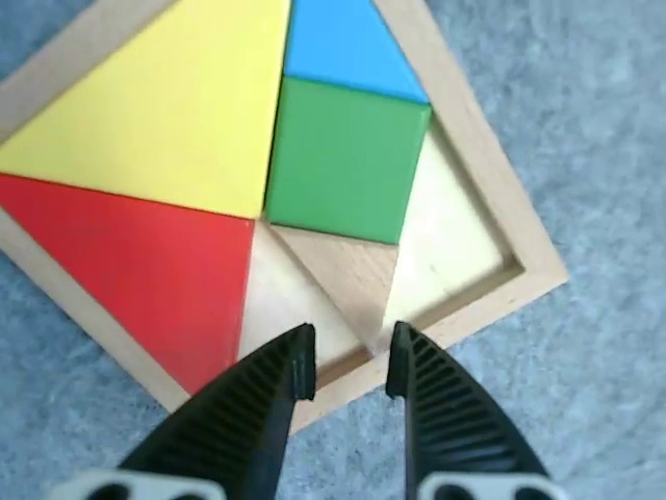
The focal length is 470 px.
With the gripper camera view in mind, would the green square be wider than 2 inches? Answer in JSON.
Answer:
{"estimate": false}
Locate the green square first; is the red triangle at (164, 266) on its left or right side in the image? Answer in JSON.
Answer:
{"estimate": "left"}
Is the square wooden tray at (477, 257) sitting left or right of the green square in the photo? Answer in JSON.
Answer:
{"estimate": "right"}
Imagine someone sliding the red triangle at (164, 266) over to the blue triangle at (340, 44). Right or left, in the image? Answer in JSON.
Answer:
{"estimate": "right"}
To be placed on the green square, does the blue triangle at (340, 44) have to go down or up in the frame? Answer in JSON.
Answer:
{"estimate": "down"}
